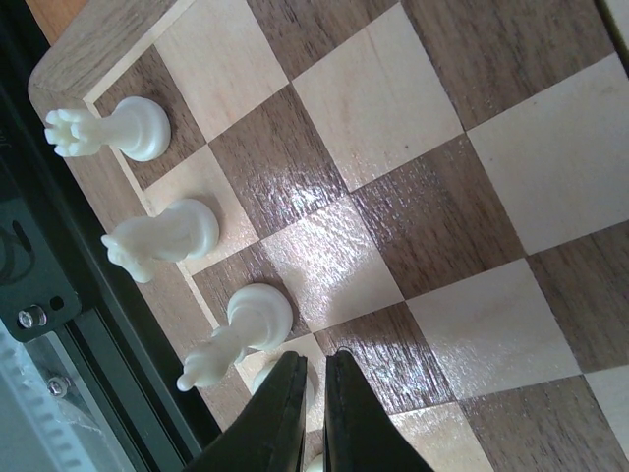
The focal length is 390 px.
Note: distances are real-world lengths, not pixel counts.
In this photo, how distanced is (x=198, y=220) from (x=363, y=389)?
6.5 cm

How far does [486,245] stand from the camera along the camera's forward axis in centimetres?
8.7

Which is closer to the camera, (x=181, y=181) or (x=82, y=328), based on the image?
(x=181, y=181)

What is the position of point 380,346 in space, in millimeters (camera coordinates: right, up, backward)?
(18, -30, -104)

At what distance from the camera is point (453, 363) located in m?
0.098

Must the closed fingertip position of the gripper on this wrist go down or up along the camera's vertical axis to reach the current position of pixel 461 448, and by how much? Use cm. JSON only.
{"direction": "down", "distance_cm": 2.4}

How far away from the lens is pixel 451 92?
8.1cm

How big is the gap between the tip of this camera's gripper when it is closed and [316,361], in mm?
18

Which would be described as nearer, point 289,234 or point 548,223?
point 548,223

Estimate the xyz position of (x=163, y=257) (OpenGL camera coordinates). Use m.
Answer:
(-0.040, -0.006, -0.101)

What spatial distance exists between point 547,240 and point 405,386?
0.053 meters

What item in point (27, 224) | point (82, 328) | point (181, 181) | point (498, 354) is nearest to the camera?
point (498, 354)

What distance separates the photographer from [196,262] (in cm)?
12.0

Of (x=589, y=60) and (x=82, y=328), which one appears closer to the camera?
(x=589, y=60)

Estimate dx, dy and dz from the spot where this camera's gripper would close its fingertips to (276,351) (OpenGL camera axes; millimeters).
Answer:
(-13, -2, -23)

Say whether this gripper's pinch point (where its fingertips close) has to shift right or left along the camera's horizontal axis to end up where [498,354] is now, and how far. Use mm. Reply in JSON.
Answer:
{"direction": "right", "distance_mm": 44}

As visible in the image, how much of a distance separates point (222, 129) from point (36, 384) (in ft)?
0.710

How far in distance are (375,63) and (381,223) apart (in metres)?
0.037

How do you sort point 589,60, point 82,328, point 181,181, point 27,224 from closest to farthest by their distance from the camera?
1. point 589,60
2. point 181,181
3. point 27,224
4. point 82,328

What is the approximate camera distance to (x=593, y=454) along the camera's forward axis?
91mm

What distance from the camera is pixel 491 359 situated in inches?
3.69

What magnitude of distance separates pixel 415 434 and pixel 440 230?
60 mm

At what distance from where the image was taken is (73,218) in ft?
0.579

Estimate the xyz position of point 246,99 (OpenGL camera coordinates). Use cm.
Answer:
(-1.8, 3.5, -9.9)

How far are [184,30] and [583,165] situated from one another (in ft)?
0.325

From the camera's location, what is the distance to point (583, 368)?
8.6cm

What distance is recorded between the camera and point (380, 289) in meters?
0.100
